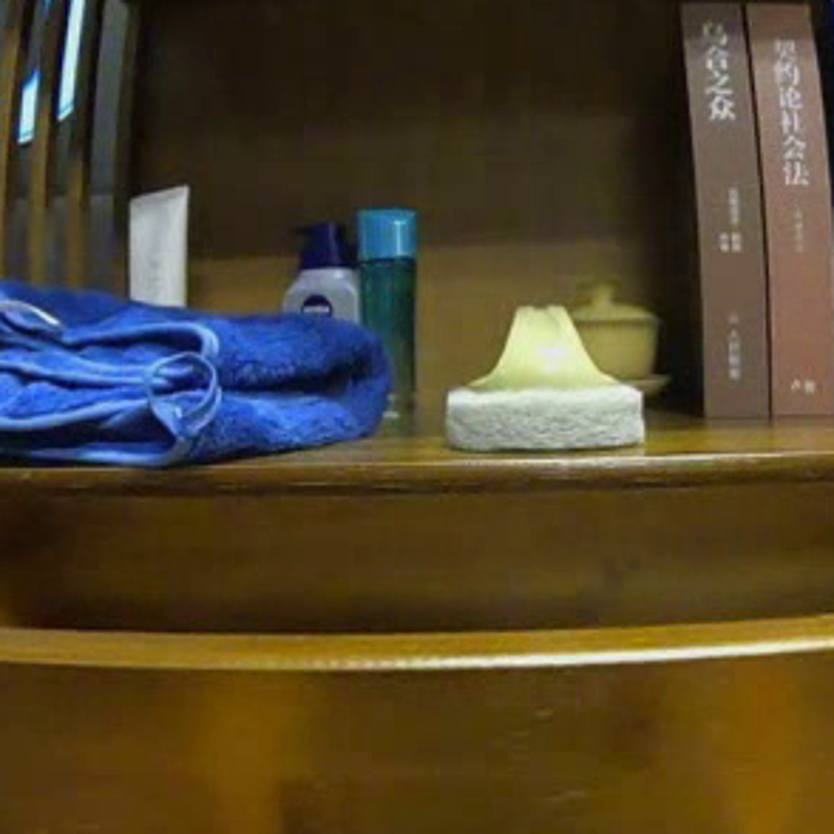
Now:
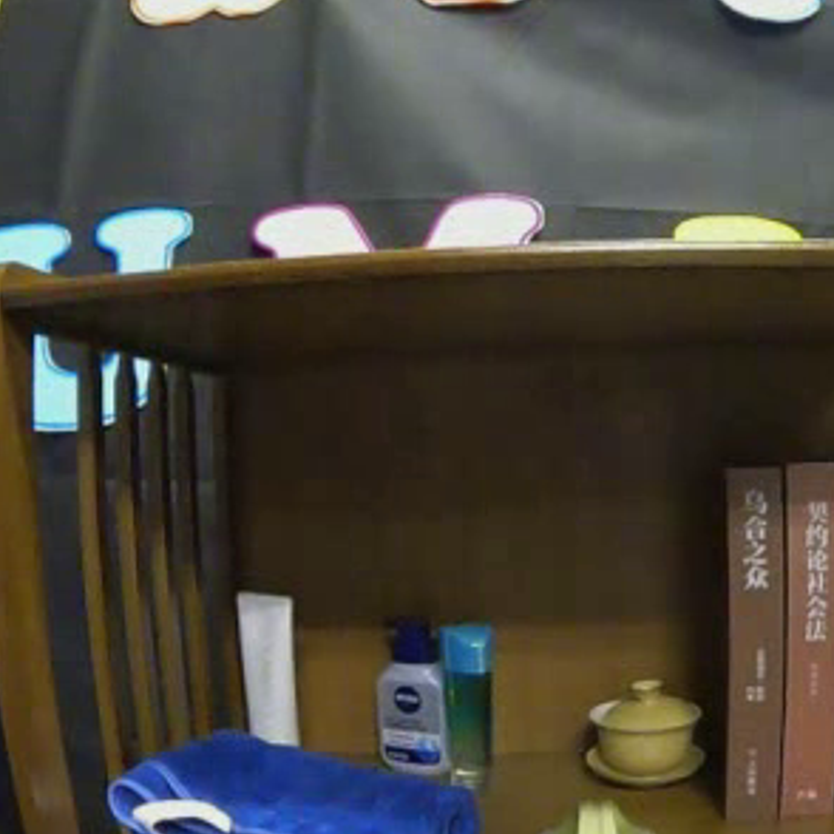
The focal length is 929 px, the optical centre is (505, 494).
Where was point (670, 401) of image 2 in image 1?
[618, 23]
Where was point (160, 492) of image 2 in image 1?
[50, 87]
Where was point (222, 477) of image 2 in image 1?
[125, 100]
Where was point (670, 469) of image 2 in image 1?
[621, 81]
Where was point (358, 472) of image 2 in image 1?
[275, 94]
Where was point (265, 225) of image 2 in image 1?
out of view
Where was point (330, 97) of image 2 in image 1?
out of view
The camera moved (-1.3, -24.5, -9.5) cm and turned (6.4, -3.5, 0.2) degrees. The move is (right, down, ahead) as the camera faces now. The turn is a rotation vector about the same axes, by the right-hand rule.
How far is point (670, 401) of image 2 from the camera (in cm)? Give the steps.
Match in image 1: (618, 23)
Lens distortion: too large to triangulate
Estimated depth ≈ 73.3 cm
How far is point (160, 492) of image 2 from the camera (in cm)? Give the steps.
Match in image 1: (50, 87)
Lens distortion: too large to triangulate
Estimated depth ≈ 60.8 cm
